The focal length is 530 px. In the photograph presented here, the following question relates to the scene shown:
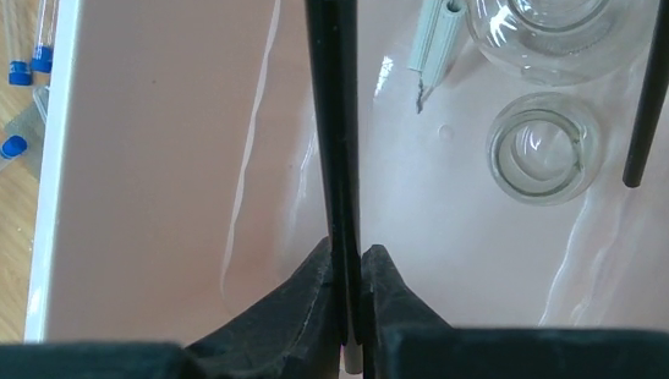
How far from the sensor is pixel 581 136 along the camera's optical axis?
0.797 ft

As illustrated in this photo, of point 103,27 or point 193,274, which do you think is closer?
point 103,27

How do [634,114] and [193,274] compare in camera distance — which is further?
[193,274]

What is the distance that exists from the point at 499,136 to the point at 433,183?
4.3 cm

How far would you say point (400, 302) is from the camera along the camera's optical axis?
0.312 ft

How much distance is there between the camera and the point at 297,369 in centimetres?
6.8

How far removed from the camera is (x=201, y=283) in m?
0.274

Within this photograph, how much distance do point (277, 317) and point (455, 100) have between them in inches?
7.97

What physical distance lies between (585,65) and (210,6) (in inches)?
6.54

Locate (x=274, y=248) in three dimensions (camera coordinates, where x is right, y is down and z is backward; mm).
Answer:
(-35, 36, -321)

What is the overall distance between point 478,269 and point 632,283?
7.4cm

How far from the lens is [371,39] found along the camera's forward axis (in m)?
0.281

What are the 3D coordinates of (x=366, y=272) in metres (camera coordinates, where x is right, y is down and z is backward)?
(0.007, 0.018, -0.114)

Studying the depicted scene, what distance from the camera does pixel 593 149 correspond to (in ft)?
0.792

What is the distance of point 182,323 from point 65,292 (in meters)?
0.073

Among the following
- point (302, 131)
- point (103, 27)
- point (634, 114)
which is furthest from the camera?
point (302, 131)

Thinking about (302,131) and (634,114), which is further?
(302,131)

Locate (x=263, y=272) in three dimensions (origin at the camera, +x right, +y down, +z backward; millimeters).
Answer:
(-42, 49, -318)

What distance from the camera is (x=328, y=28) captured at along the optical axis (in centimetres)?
7.0

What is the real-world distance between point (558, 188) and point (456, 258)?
2.53 inches

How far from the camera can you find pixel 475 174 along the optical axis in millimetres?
267

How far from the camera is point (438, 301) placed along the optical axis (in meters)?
0.285

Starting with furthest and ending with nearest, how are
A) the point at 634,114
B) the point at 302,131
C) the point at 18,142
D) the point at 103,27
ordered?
the point at 18,142 > the point at 302,131 > the point at 634,114 > the point at 103,27
